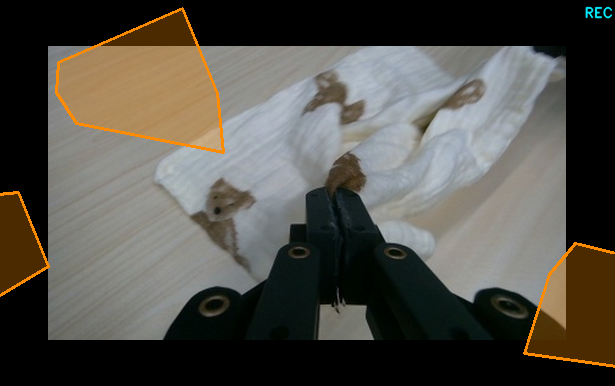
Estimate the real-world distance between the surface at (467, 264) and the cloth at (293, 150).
14.4 cm
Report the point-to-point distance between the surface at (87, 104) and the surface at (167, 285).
19.9 cm
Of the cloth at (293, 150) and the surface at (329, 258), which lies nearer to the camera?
The surface at (329, 258)
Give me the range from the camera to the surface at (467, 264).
16.3 cm
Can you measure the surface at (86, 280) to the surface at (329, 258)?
16.2 cm
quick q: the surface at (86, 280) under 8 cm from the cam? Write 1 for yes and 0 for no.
0
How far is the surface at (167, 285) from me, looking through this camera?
15.6 cm
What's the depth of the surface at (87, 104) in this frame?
24.1 cm
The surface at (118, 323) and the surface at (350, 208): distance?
14.6 cm
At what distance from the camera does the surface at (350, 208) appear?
9.4 cm
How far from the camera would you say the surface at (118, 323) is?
14.5 cm
